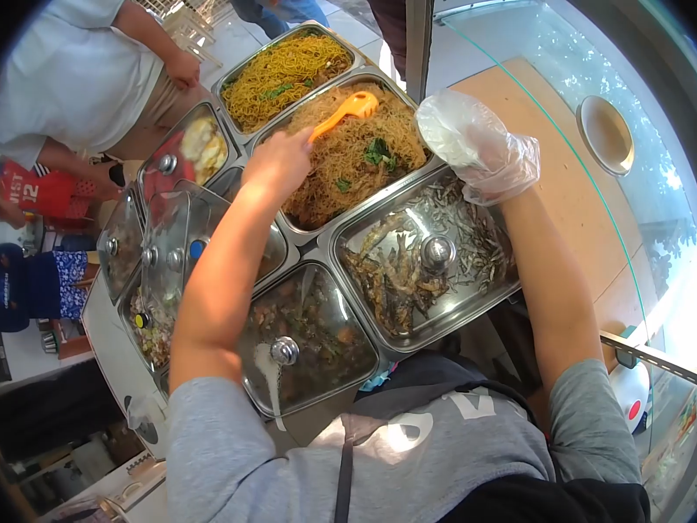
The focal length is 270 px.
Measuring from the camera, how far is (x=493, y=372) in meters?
1.09

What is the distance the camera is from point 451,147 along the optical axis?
11.64 inches

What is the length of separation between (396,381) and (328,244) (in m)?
0.27

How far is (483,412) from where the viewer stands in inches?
6.62

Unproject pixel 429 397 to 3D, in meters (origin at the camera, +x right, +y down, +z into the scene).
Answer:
(0.073, 0.121, 0.210)

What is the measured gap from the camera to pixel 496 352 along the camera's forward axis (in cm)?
108.2

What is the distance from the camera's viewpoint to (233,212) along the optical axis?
283mm

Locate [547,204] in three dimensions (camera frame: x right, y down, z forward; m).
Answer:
(0.437, -0.135, 0.462)

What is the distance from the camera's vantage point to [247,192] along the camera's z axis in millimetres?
290

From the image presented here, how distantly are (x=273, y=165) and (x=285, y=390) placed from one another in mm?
432

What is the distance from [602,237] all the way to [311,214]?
0.67m

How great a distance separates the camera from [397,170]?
447 mm

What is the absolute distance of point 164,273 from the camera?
51.3 centimetres

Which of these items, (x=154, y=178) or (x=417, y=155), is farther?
(x=154, y=178)

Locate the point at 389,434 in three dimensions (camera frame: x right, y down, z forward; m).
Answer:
(0.034, 0.148, 0.193)

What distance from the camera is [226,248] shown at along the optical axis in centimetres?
26.6

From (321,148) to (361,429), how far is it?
40.7 centimetres

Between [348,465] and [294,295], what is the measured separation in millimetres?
359

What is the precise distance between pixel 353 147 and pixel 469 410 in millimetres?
399
